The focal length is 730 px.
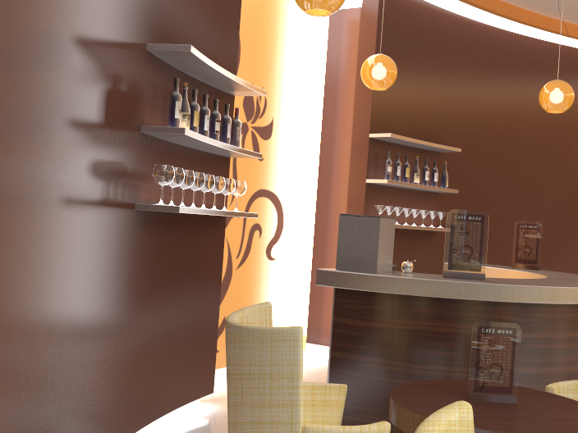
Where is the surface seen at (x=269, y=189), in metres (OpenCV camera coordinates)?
(-0.19, -0.27, 7.06)

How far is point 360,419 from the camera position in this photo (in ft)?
13.9

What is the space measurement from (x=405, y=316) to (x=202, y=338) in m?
1.56

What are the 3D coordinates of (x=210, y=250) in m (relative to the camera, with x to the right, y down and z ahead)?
(-0.54, 0.24, 5.06)

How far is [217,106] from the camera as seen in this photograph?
4.71 m

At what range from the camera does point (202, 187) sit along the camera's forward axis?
4.47 meters

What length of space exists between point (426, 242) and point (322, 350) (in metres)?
1.63

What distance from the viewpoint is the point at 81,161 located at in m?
3.14

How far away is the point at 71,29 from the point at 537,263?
457cm

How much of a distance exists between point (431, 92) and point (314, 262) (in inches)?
90.0

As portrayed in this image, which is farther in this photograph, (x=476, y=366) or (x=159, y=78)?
(x=159, y=78)

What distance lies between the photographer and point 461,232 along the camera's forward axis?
4.35 meters

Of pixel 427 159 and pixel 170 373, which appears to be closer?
pixel 170 373

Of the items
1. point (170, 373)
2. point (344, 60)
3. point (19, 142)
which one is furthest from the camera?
point (344, 60)

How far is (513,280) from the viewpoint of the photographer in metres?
4.49

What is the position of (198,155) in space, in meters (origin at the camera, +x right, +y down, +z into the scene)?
(-0.60, -0.40, 4.80)

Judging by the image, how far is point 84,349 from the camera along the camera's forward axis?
337 cm

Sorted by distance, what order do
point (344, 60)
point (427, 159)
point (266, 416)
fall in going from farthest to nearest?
1. point (344, 60)
2. point (427, 159)
3. point (266, 416)

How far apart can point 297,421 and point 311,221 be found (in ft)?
17.4

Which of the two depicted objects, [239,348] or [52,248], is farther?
[52,248]

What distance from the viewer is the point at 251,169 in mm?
6793

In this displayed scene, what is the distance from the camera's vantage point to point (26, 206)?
2.48m

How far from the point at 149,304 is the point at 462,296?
180 cm
